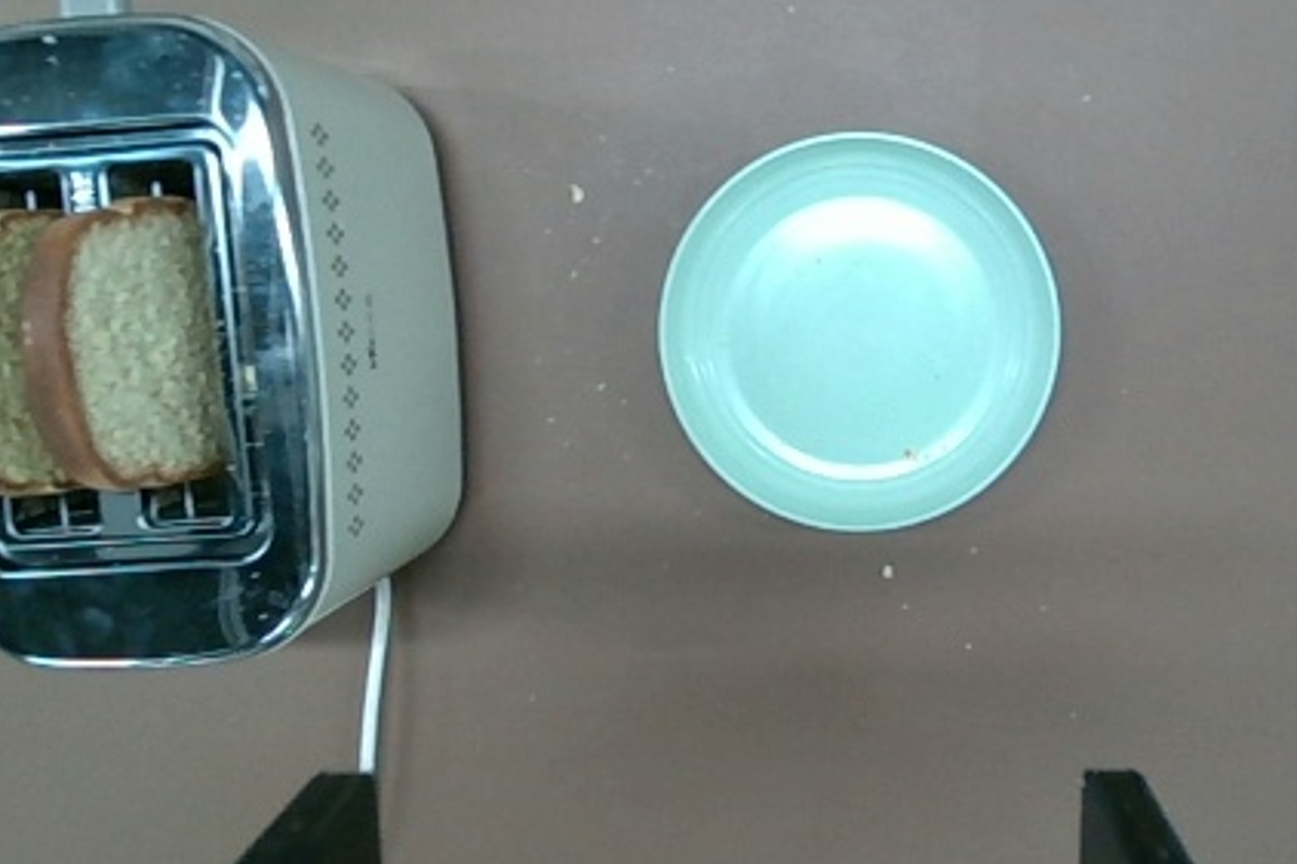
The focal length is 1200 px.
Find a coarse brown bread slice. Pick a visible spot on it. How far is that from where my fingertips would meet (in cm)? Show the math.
Where the fingertips would meet: pixel (734, 795), depth ≈ 16.4 cm
Coarse brown bread slice: pixel (118, 324), depth ≈ 42.2 cm
Forward = object depth - fingertip depth = 42.2 - 16.4 = 25.8 cm
Right of the fingertips ≈ -23.6 cm
Down from the fingertips ≈ -7.0 cm
Total distance = sqrt(forward^2 + right^2 + down^2) = sqrt(25.8^2 + (-23.6)^2 + (-7.0)^2) = 35.7 cm
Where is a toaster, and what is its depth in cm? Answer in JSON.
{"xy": [84, 109], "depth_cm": 43.8}
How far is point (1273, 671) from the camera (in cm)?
61.7
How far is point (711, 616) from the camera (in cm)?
62.8
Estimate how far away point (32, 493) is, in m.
0.45
